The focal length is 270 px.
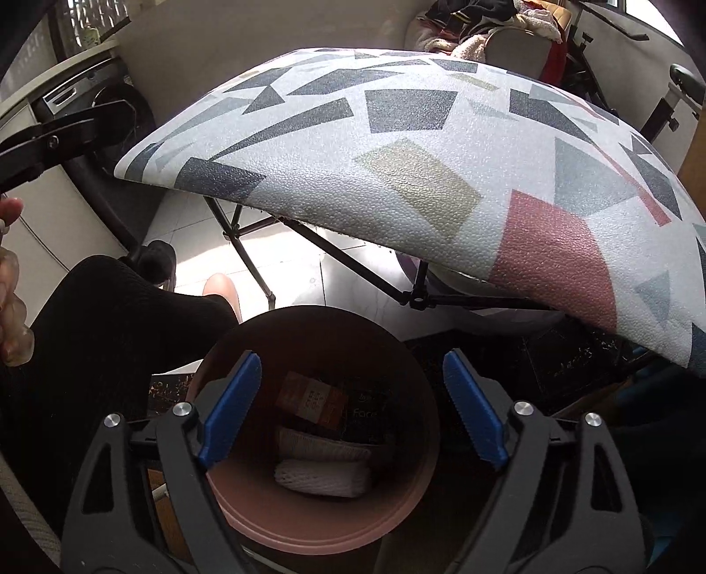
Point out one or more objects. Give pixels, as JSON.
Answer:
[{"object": "black tissue pack", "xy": [366, 413]}, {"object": "pink bin", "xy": [308, 526]}]

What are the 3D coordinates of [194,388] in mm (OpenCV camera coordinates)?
(-164, 110, 232)

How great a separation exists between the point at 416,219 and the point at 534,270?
6.8 centimetres

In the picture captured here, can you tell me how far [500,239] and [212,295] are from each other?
555mm

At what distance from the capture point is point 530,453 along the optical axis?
0.050 m

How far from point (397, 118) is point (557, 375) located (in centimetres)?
65.9

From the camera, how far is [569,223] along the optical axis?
0.123 meters

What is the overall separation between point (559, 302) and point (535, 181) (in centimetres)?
9.0

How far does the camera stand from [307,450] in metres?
0.319

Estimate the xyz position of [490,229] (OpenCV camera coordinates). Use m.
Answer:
(0.072, -0.028, 0.127)

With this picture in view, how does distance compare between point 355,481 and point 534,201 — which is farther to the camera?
point 355,481

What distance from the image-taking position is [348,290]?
27.55 inches

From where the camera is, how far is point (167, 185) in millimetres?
213

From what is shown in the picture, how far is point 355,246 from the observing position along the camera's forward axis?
774 mm

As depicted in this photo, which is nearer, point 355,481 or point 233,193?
point 233,193

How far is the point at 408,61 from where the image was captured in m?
0.364

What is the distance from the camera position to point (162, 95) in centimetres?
83.5

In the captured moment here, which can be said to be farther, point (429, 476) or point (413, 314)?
point (413, 314)
